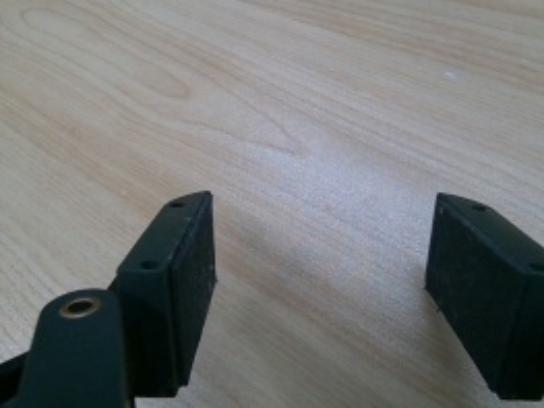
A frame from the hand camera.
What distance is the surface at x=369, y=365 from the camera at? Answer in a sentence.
The estimated depth of the surface at x=369, y=365 from the camera is 10.2 centimetres.

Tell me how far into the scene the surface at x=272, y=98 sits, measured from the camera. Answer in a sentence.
The distance from the camera to the surface at x=272, y=98 is 14.9 centimetres.

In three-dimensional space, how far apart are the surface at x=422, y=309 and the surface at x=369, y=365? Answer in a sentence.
Taking depth into account, the surface at x=422, y=309 and the surface at x=369, y=365 are 1.9 centimetres apart.

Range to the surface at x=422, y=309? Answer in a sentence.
Relative to the camera, the surface at x=422, y=309 sits at a depth of 10.6 centimetres.

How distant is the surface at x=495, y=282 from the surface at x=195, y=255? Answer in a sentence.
The direct distance between the surface at x=195, y=255 and the surface at x=495, y=282 works out to 5.2 centimetres.

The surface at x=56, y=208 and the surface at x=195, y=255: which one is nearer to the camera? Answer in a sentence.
Between the surface at x=56, y=208 and the surface at x=195, y=255, the lens is nearest to the surface at x=195, y=255.

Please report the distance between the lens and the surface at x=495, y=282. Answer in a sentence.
The estimated depth of the surface at x=495, y=282 from the camera is 7.1 centimetres.

